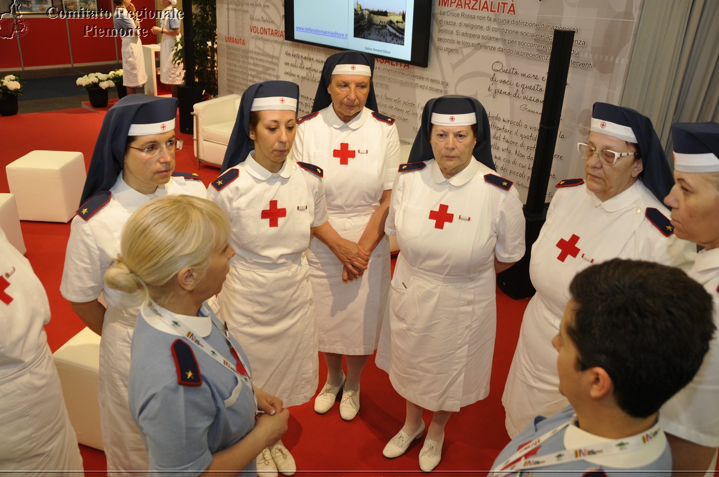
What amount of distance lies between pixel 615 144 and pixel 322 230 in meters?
1.37

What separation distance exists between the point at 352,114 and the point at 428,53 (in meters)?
2.49

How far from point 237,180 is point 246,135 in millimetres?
233

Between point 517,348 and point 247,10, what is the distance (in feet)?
21.7

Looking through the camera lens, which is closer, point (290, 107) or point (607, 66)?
point (290, 107)

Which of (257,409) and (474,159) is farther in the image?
(474,159)

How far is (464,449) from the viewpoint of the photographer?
2.79m

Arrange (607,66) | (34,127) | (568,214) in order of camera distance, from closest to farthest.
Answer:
1. (568,214)
2. (607,66)
3. (34,127)

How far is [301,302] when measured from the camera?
8.21 feet

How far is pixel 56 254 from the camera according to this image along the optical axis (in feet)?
15.0

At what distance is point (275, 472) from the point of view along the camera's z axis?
254 cm

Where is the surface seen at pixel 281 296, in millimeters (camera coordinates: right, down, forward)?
(-345, 261, 2425)

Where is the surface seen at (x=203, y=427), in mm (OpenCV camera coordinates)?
(-357, 432, 1244)

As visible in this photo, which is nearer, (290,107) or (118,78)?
(290,107)

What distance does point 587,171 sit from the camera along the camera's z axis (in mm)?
2032

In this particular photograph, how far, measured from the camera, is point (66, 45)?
11.1 m

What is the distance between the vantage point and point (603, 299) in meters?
0.98

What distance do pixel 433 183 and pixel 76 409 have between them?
6.55ft

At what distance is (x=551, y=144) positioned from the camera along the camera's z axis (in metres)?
3.81

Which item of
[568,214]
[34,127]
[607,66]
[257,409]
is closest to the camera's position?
[257,409]

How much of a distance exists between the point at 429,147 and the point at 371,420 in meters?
1.52

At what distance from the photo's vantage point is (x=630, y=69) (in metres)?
3.58

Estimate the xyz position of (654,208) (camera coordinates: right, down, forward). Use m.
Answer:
(1.04, -0.11, 1.92)
